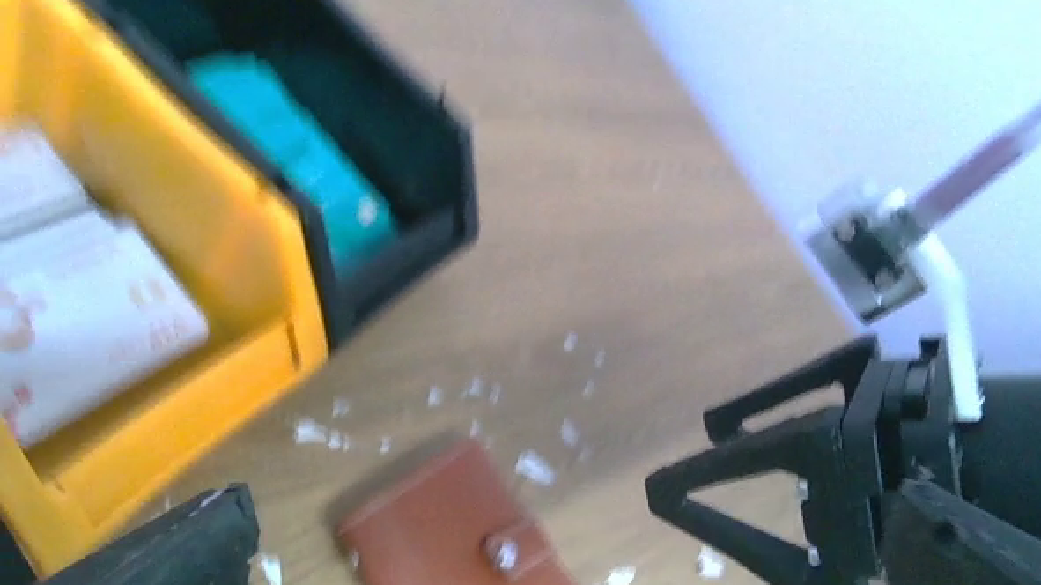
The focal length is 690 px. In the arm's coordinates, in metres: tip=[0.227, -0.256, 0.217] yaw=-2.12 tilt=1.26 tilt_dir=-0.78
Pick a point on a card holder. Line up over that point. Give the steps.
Card holder: pixel (467, 584)
Spot straight below the gripper: below the picture
Gap right in the picture ≈ 0.080 m
Gap up in the picture ≈ 0.062 m
Picture right, in the arm's axes = (cos(yaw), sin(yaw)) = (cos(-2.12), sin(-2.12)) = (-0.522, -0.853)
Picture up, in the arm's axes = (-sin(yaw), cos(yaw)) = (0.853, -0.522)
Move = gap right × picture right + gap up × picture up = 0.080 × (-0.522, -0.853) + 0.062 × (0.853, -0.522) = (0.011, -0.101) m
Target = tip + move = (0.227, -0.256) + (0.011, -0.101) = (0.238, -0.357) m
Length of the move = √(0.011² + (-0.101)²) = 0.102 m
Lined up to begin with (within 0.02 m)? 0.102 ≥ 0.02, so no
